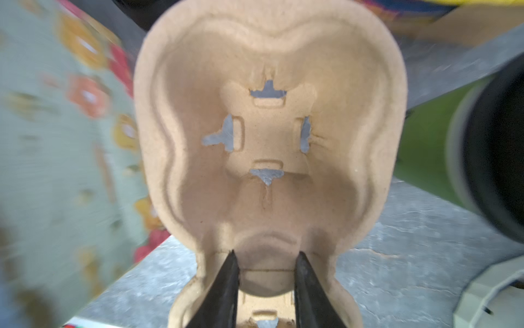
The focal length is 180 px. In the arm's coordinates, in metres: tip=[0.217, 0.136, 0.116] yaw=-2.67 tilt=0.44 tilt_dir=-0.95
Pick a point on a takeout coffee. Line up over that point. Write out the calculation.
Takeout coffee: pixel (431, 142)
Going straight down, the gripper lands at: (262, 263)
Error right in the image ≈ 0.101 m
Error up in the image ≈ 0.059 m
Image right, in the arm's axes = (cos(yaw), sin(yaw)) = (cos(-2.67), sin(-2.67)) = (-0.891, -0.454)
Image up, in the arm's axes = (-sin(yaw), cos(yaw)) = (0.454, -0.891)
Move = error right × image right + error up × image up = 0.101 × (-0.891, -0.454) + 0.059 × (0.454, -0.891) = (-0.063, -0.098) m
Goal = tip + move = (0.217, 0.136) + (-0.063, -0.098) = (0.154, 0.038) m
Length of the move = √((-0.063)² + (-0.098)²) = 0.117 m
Already lined up (within 0.02 m)? 0.117 ≥ 0.02, so no
